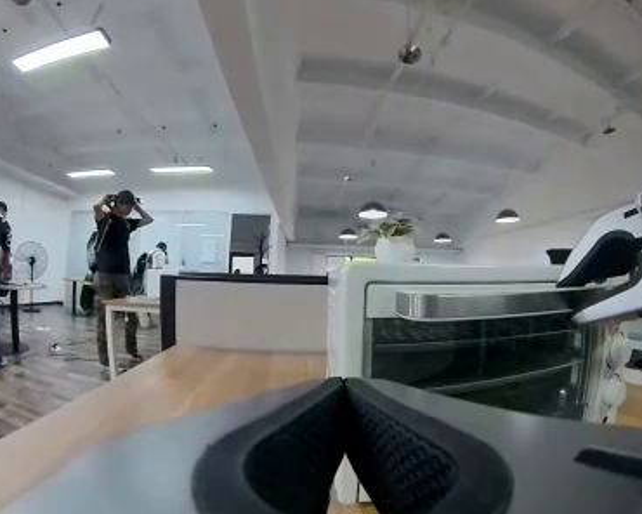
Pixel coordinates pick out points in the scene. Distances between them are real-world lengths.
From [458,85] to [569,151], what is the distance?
3014mm

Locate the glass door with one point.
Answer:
(479,349)

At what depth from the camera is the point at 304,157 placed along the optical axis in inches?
197.42

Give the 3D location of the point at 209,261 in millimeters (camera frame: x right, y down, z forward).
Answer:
(-2215, 90, 5018)

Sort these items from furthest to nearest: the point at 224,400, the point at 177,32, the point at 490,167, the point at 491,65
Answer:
the point at 490,167 → the point at 491,65 → the point at 177,32 → the point at 224,400

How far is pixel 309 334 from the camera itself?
0.894m

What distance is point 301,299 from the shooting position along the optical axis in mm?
902

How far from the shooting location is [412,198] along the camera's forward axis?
6.047 m

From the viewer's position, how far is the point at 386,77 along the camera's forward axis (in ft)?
9.821

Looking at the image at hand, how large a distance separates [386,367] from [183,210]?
5.678 metres

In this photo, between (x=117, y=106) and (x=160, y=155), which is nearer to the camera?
(x=117, y=106)

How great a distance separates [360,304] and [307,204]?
590.2 cm

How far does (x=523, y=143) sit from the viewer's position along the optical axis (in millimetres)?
3810

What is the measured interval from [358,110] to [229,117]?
82.02 inches

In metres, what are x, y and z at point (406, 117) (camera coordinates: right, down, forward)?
(1.331, -2.212, 3.696)

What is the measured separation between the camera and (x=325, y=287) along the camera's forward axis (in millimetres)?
913

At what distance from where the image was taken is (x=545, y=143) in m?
3.660
